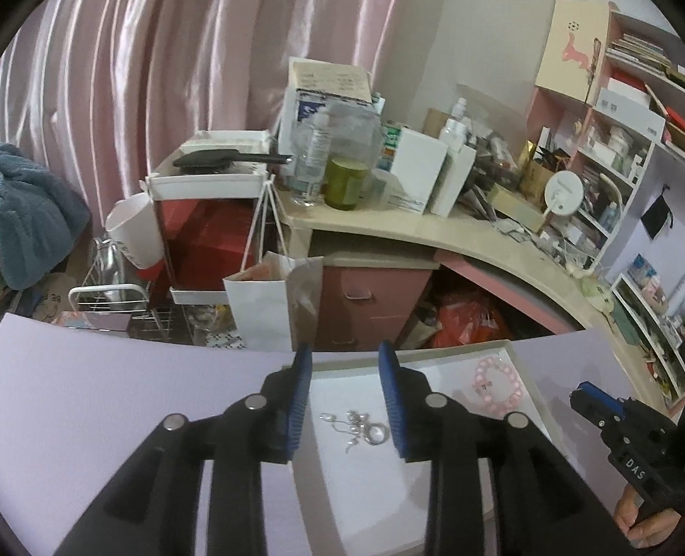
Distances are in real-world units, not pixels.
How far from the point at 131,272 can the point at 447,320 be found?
0.993 m

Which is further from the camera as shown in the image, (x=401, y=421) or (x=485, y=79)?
(x=485, y=79)

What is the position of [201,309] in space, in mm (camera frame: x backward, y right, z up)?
(-688, -389, -85)

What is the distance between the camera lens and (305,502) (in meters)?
0.162

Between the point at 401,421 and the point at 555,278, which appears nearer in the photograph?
the point at 401,421

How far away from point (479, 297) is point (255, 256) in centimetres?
78.6

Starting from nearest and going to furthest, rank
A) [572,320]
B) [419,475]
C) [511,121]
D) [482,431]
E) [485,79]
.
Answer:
[482,431]
[419,475]
[572,320]
[485,79]
[511,121]

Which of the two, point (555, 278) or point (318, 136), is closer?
point (318, 136)

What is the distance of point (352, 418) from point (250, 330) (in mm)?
361

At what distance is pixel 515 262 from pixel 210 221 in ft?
2.380

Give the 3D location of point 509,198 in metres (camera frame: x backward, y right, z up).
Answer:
(-0.744, 0.535, 0.260)

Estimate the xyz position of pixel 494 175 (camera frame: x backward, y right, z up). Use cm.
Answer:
(-81.4, 53.0, 36.3)

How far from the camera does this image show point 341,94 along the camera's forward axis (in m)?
0.527

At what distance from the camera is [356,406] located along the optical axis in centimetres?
24.4

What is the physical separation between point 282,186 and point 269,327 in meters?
0.286

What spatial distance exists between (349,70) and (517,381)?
700 millimetres

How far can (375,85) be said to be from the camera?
624mm

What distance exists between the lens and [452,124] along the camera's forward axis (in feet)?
2.353

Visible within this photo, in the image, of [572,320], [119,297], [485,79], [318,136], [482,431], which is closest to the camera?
[482,431]

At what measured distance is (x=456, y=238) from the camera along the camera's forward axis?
0.611 m

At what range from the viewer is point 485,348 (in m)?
0.313

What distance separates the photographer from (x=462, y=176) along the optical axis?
0.600 meters

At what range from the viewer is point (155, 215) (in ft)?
1.212
